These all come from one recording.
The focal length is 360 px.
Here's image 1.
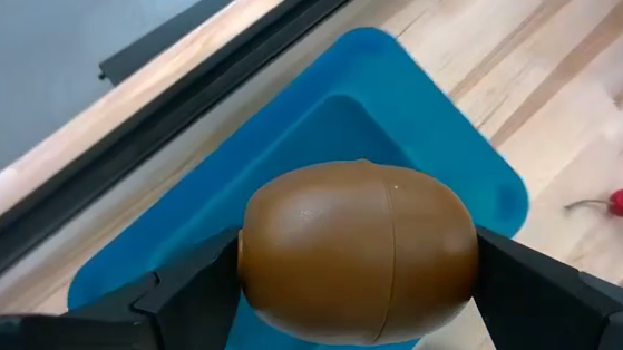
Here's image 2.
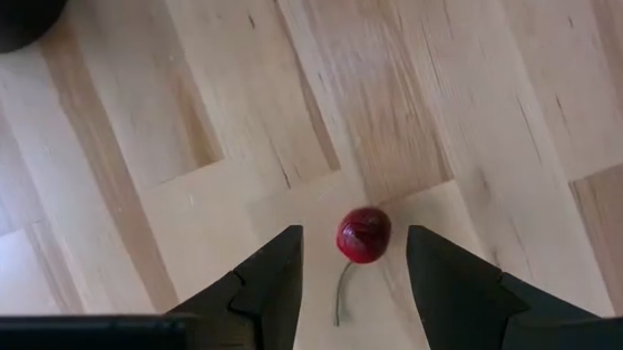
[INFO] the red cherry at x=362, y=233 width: 2.2 cm
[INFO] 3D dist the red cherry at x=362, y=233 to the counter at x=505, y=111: 8.1 cm
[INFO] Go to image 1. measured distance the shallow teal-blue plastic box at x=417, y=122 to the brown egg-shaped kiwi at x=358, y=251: 13.9 cm
